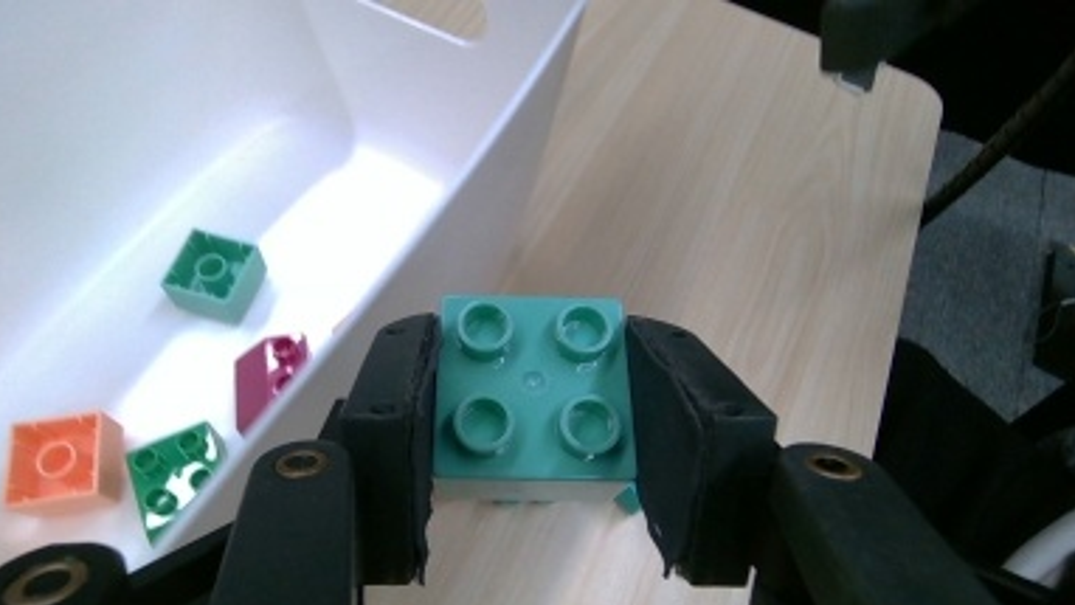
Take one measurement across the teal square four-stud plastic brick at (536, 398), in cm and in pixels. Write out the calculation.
Actual size ≈ 3.6 cm
Opposite edges: (536, 296), (536, 499)
Size in pixels = 499 - 296 = 203 px
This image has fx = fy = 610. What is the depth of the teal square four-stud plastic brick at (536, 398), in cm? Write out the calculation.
Distance from the camera = focal length · actual size / size in pixels = 610 · 3.6 / 203 = 10.8 cm
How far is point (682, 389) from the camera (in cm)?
8.0
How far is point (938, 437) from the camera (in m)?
0.357
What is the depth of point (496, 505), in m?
0.256
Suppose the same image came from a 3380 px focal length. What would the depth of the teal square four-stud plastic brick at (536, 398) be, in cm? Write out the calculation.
Distance from the camera = focal length · actual size / size in pixels = 3380 · 3.6 / 203 = 59.9 cm
